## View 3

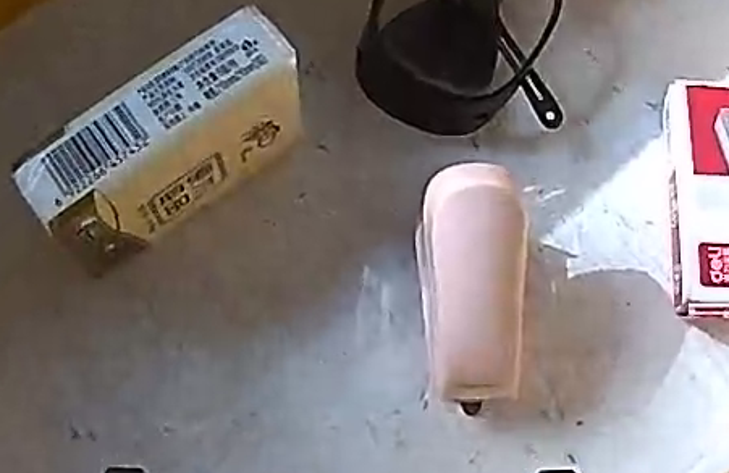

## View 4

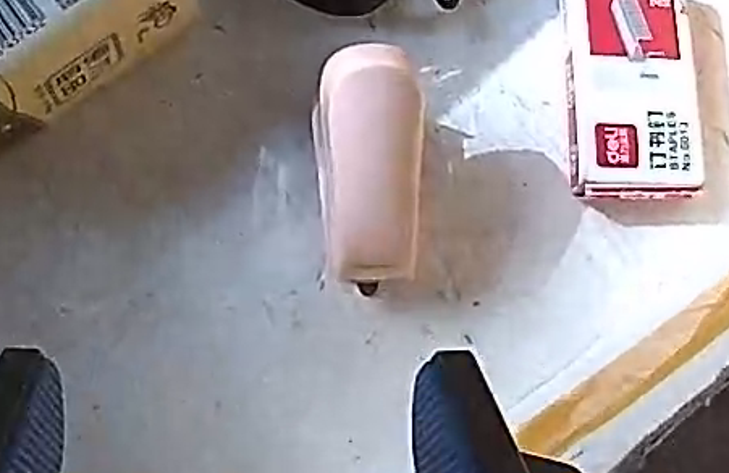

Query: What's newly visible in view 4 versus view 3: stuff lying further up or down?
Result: Down.
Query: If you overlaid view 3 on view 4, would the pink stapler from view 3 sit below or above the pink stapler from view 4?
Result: Below.
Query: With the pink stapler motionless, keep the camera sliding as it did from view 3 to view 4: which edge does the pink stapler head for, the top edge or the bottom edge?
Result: The top edge.
